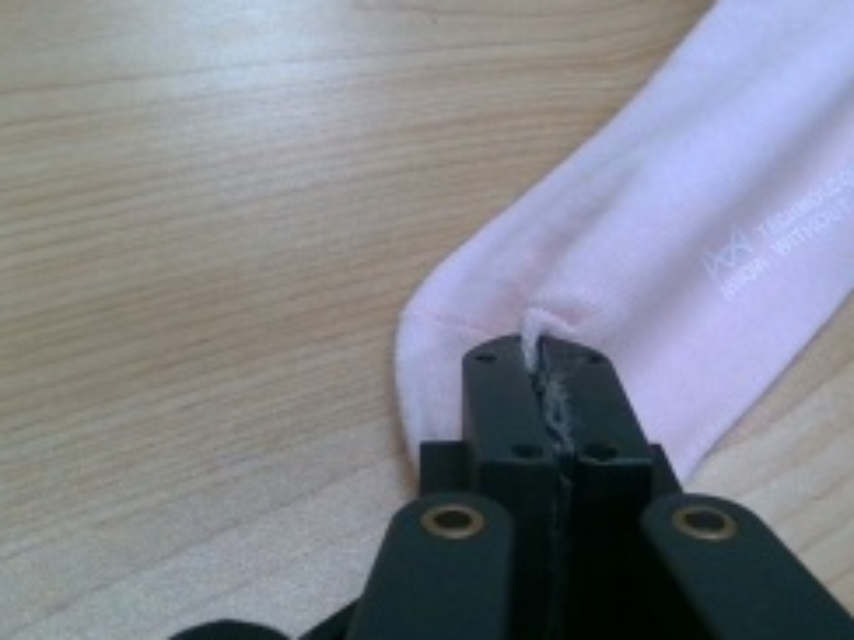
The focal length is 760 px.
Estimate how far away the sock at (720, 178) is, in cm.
14.9
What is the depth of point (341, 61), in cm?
15.1
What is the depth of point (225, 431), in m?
0.109
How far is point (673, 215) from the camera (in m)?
0.120
